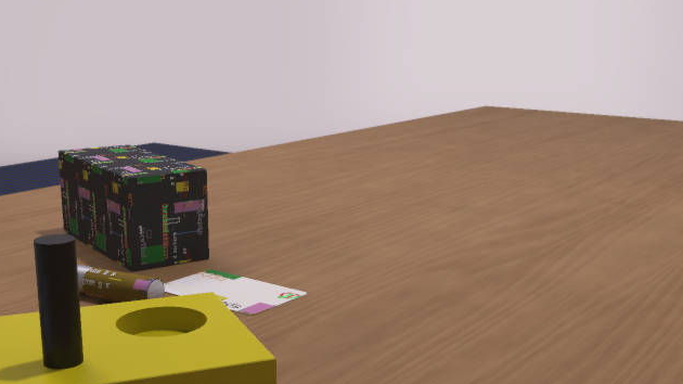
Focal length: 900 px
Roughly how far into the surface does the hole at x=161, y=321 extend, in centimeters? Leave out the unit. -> 1.3
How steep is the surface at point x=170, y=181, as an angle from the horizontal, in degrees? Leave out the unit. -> 90
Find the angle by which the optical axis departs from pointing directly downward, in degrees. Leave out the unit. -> 79
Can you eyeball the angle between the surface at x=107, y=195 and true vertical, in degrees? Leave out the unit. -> 0
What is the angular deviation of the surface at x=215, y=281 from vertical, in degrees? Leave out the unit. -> 90
